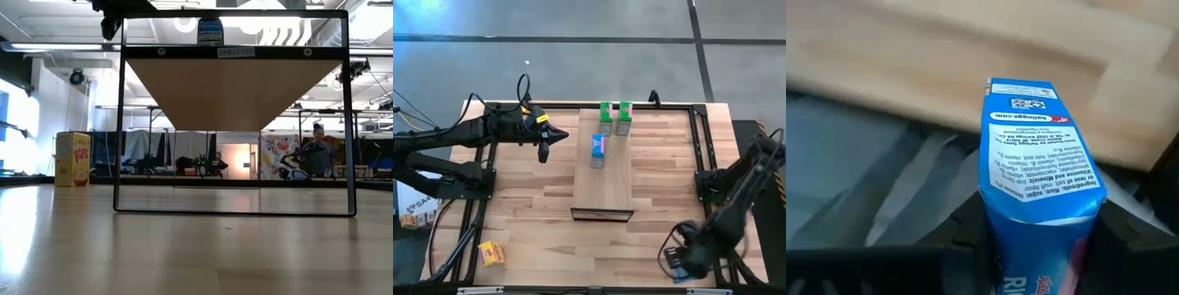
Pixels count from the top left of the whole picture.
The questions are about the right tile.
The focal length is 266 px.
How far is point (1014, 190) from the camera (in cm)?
7.7
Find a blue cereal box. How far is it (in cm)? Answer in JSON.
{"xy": [1037, 156], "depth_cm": 9.1}
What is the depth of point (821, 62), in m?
0.247
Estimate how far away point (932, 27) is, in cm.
21.6
